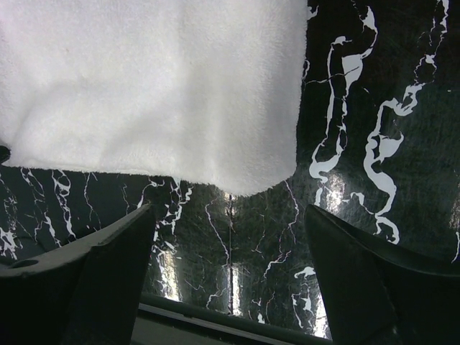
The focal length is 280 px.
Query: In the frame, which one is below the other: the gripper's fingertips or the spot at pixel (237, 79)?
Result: the gripper's fingertips
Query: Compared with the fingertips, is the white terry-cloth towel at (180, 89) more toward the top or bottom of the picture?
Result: top
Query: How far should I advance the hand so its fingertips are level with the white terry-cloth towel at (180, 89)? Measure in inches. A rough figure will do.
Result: 4 inches
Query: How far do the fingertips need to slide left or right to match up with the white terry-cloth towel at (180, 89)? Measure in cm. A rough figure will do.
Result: left: 4 centimeters
